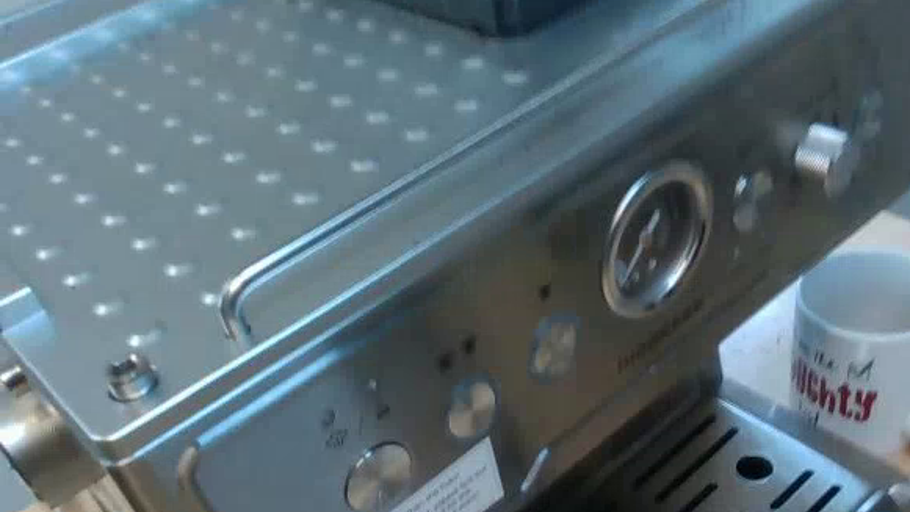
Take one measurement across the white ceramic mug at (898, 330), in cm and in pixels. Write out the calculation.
Actual size: about 11.5 cm
Edge pixels: (890, 452), (904, 255)
Size in the image = sqrt((904 - 890)^2 + (452 - 255)^2) = 197 px
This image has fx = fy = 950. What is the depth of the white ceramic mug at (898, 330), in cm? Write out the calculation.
Depth = focal length * actual size / size in the image = 950 * 11.5 / 197 = 55.5 cm
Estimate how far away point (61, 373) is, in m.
0.200
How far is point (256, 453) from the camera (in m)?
0.206
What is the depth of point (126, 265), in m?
0.227
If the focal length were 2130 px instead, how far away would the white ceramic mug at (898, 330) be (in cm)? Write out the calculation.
Depth = focal length * actual size / size in the image = 2130 * 11.5 / 197 = 124.3 cm
